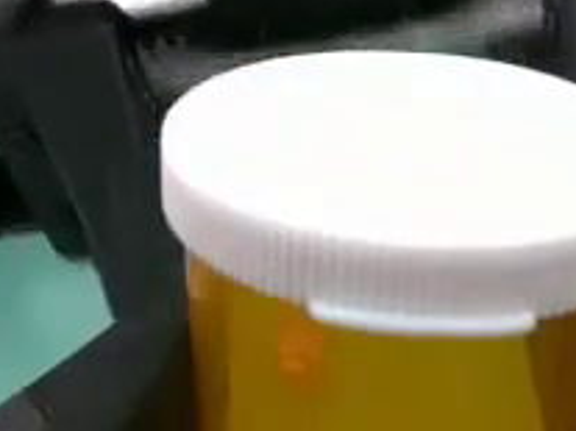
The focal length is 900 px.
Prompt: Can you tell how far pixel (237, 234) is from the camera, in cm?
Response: 7.1 cm.

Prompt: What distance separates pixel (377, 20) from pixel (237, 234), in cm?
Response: 11.5 cm.

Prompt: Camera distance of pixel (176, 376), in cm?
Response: 8.5 cm.

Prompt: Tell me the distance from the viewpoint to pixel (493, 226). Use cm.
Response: 6.8 cm.

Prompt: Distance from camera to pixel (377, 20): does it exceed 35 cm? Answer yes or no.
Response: No.

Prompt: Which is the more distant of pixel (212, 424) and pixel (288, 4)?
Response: Pixel (288, 4).

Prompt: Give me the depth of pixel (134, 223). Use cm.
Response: 15.3 cm.

